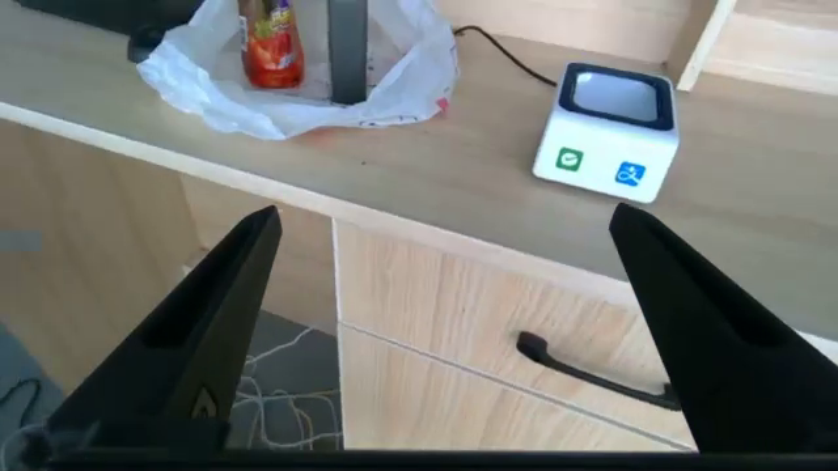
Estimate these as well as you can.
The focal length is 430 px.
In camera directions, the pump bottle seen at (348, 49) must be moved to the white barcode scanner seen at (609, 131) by 0.200 meters to the right, 0.095 meters down and 0.080 meters back.
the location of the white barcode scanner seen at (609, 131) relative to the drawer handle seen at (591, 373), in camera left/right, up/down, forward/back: 0.001 meters to the right, 0.184 meters up and 0.031 meters back
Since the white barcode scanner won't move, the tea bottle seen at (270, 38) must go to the right in the image to meet it.
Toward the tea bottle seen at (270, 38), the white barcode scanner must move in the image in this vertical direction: up.
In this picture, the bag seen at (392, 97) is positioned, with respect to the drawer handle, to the left.
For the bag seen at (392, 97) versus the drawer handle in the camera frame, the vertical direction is up.
